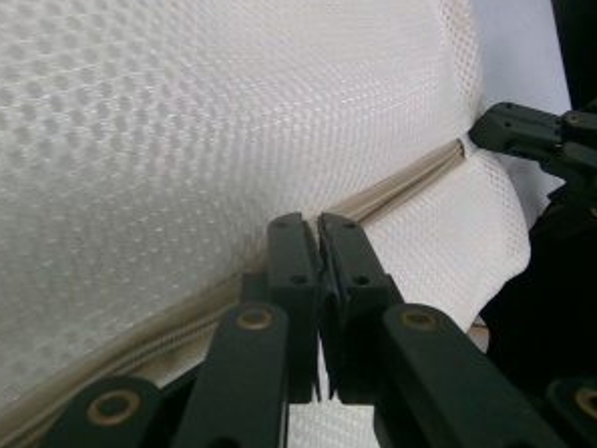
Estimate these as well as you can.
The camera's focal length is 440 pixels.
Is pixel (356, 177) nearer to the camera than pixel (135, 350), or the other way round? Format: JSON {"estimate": "pixel (135, 350)"}
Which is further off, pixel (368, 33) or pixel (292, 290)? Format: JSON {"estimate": "pixel (368, 33)"}
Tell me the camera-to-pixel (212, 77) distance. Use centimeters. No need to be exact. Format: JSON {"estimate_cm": 12}
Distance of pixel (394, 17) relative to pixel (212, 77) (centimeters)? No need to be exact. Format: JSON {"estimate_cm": 11}
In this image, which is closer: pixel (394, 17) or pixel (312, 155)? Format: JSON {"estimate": "pixel (312, 155)"}
